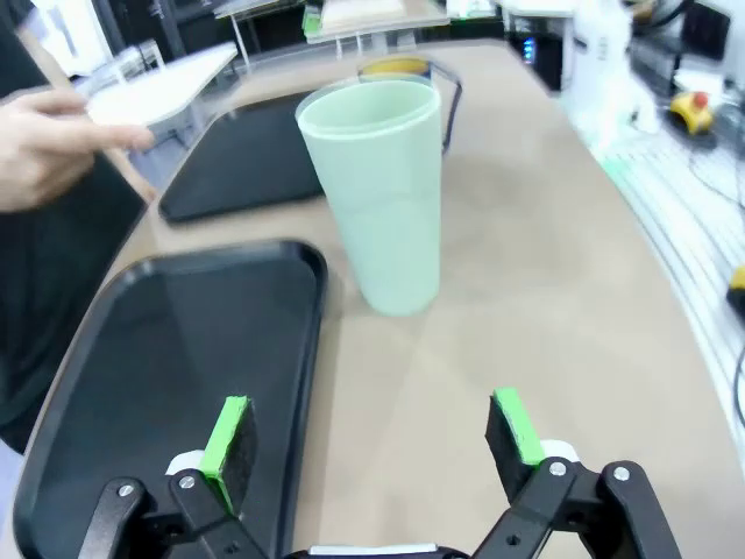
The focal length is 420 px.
> What gripper opening do I need for the pale green tumbler?
A) 7 centimetres
B) 12 centimetres
C) 19 centimetres
D) 32 centimetres
A
> How far from the pale green tumbler at <370, 133> is the black tray at <190, 331>?
A) 224 centimetres
B) 51 centimetres
C) 24 centimetres
D) 107 centimetres
C
> Tell which is farther away: the pale green tumbler or the black tray at <190, 331>.
A) the pale green tumbler
B) the black tray
B
